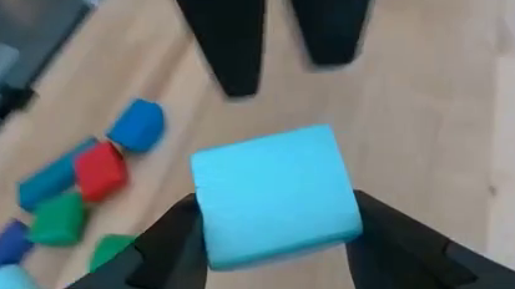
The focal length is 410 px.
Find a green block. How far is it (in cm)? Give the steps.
Pixel: (55, 231)
Edge pixels: (35, 219), (84, 219)
Size in the image = 84 - 35 = 49 px
Actual size ~ 3.3 cm
Depth = focal length * actual size / size in the image = 410 * 3.3 / 49 = 27.6 cm
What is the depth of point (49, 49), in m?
0.464
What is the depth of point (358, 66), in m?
0.279
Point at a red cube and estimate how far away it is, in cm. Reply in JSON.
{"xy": [100, 165], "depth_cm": 28.3}
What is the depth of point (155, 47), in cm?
38.6
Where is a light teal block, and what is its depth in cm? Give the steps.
Pixel: (274, 192)
Edge pixels: (261, 137), (288, 256)
Size in the image = sqrt((288 - 261)**2 + (256 - 137)**2) = 122 px
Actual size ~ 3.0 cm
Depth = focal length * actual size / size in the image = 410 * 3.0 / 122 = 10.1 cm
